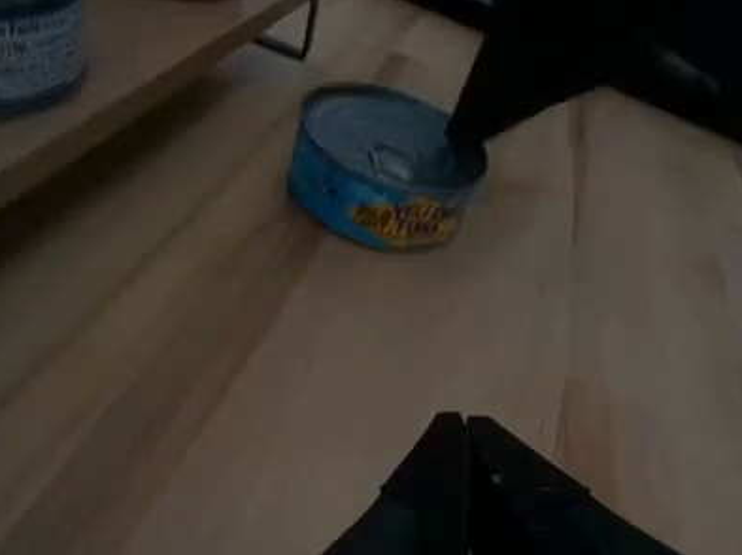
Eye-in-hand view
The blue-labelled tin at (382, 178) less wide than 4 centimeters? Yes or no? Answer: No
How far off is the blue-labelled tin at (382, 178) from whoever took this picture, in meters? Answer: 0.242
